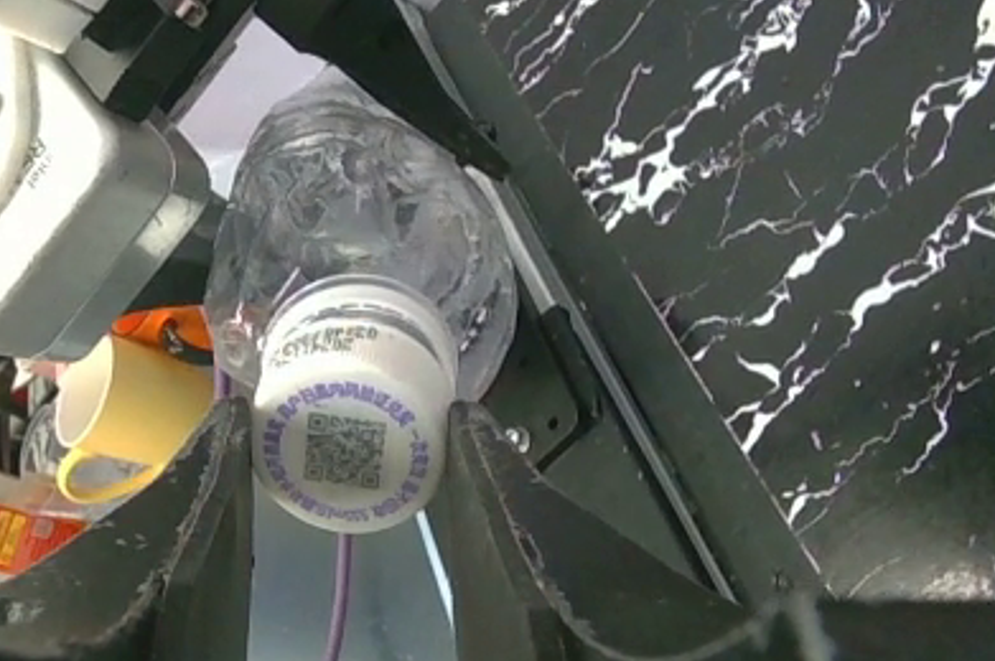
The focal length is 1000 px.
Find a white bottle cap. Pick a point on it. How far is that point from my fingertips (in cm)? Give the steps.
Where the fingertips would meet: at (354, 420), depth: about 14.9 cm
White bottle cap: at (360, 362), depth: about 13.9 cm
Forward = object depth - fingertip depth = 13.9 - 14.9 = -1.0 cm
Right of the fingertips: about 0.1 cm
Down from the fingertips: about -0.9 cm
Distance = sqrt(forward^2 + right^2 + down^2) = sqrt((-1.0)^2 + 0.1^2 + (-0.9)^2) = 1.3 cm
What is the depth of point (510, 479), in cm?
10.8
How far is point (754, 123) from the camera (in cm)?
44.9
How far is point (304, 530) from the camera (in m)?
0.60
